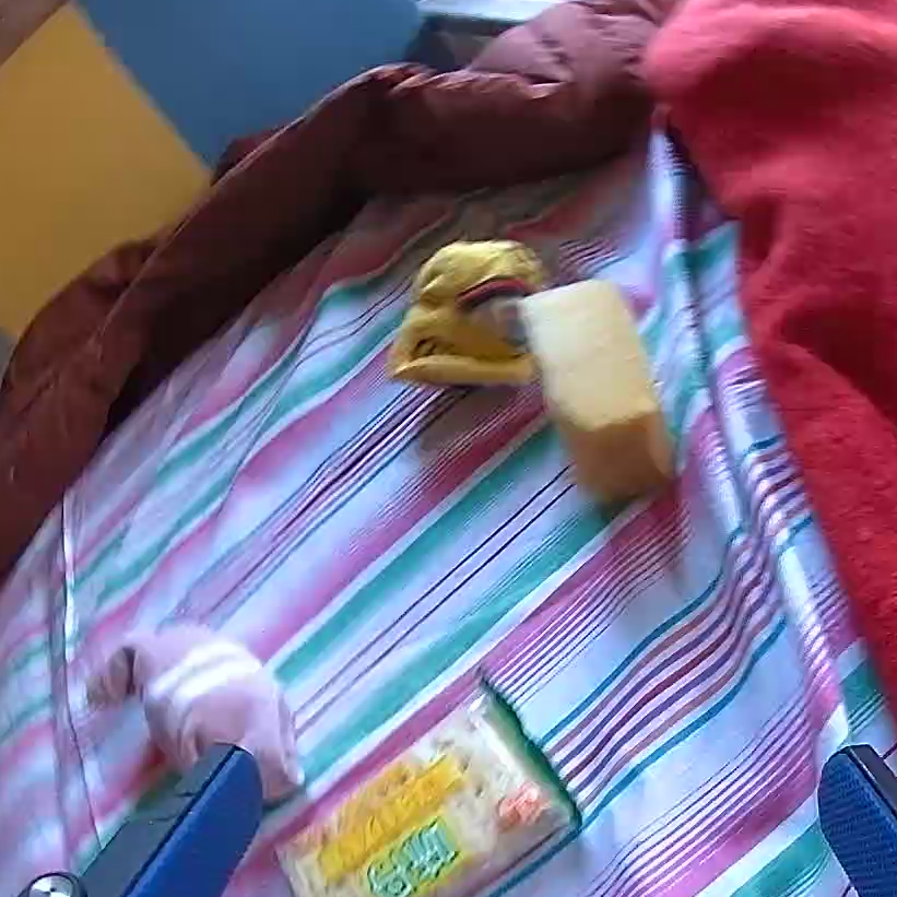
1. Which half of the photo would you search to find the yellow sponge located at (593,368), left or right?
right
2. Hooking the yellow sponge and towing it leftward across the picture would take it which way, away from the centre or toward the centre?
toward the centre
